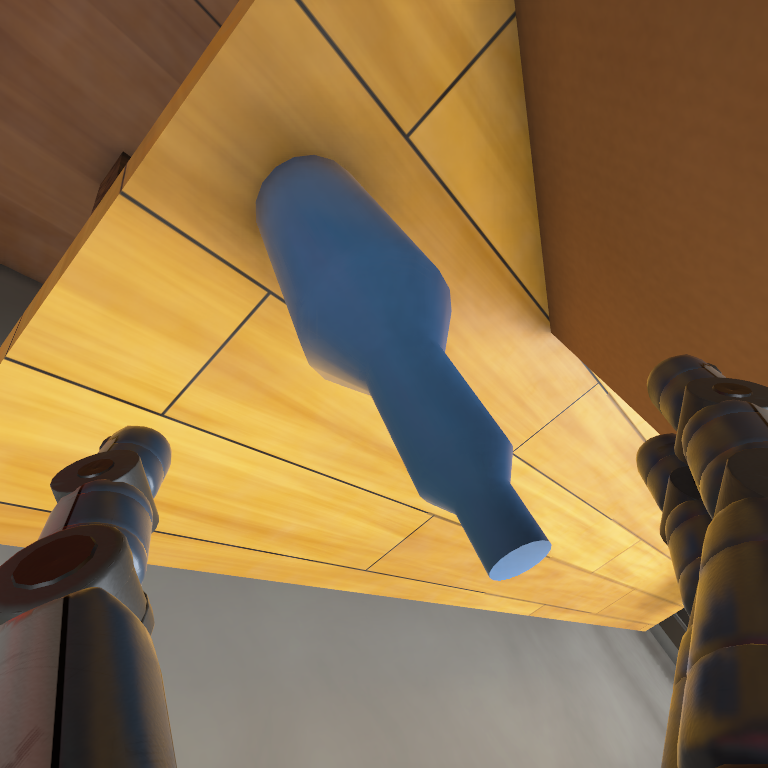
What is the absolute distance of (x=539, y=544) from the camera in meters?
0.11

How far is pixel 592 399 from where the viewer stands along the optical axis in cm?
53.9

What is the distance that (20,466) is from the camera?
12.96 inches

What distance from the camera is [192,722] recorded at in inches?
22.48

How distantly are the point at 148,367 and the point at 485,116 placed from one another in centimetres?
27.6

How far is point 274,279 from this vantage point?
303mm

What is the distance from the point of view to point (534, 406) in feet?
1.66

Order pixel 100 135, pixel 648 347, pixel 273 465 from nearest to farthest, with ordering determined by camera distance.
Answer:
pixel 648 347
pixel 273 465
pixel 100 135

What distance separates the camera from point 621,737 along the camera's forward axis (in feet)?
4.75

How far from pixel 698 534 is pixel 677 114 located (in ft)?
0.60

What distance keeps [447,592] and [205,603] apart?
395 millimetres

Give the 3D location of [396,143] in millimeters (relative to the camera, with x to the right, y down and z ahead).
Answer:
(8, -145, 274)

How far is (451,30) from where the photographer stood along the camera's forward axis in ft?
0.81

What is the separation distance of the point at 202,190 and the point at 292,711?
2.422ft

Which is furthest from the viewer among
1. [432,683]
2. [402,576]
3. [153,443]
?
[432,683]

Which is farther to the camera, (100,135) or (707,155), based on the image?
(100,135)

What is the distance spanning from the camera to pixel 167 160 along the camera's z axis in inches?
9.42

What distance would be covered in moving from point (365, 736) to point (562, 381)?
67.3 centimetres

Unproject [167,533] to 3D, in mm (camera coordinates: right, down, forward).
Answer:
(-207, 143, 432)

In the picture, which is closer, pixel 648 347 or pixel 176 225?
pixel 176 225

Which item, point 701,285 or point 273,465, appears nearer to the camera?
point 701,285

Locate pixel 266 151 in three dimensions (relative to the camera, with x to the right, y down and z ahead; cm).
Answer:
(-6.6, -13.0, 25.3)

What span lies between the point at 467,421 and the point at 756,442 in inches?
2.64
